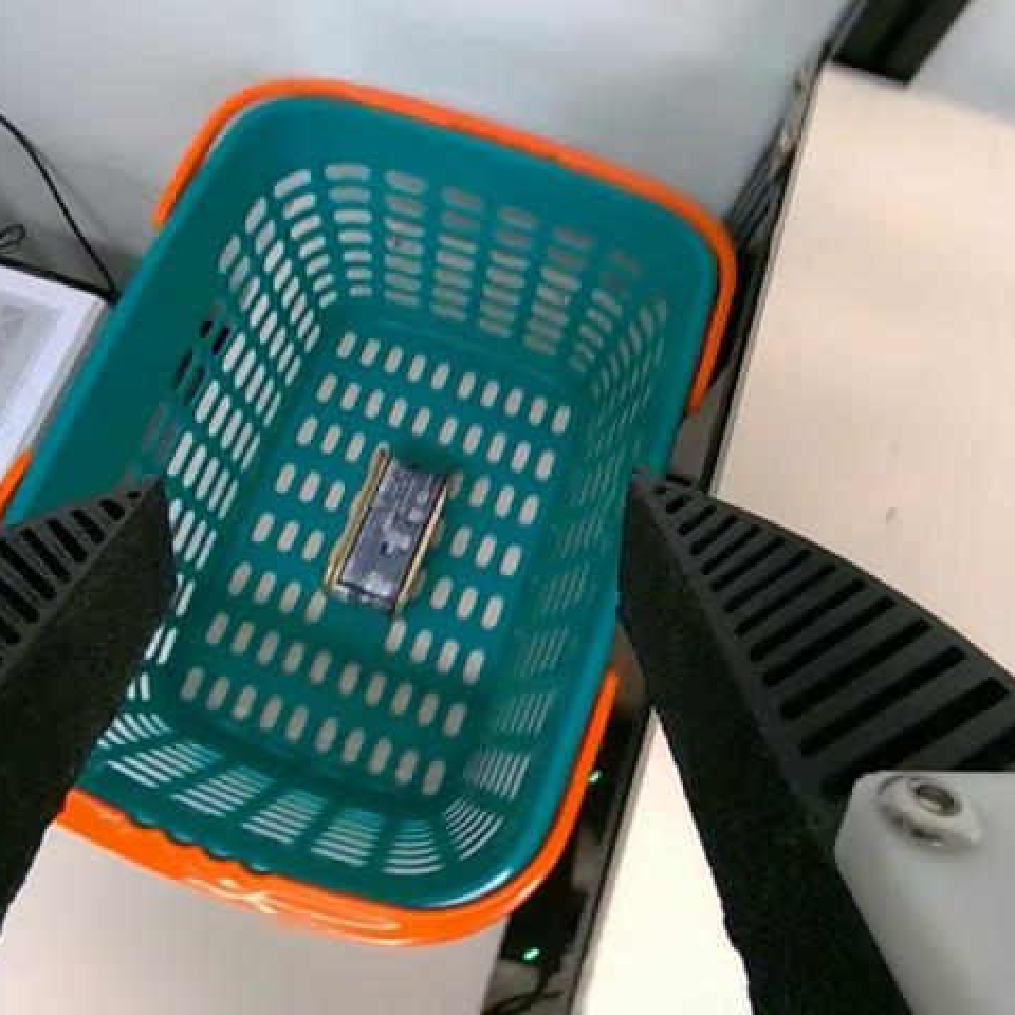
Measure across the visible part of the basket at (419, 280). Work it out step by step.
Actual span ≈ 39.1 cm
Edge pixels: (220, 895), (462, 118)
Apparent span = √((462 - 220)² + (895 - 118)²) = 814 px
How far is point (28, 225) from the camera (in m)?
0.914
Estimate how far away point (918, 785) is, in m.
0.068
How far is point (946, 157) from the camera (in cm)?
39.0
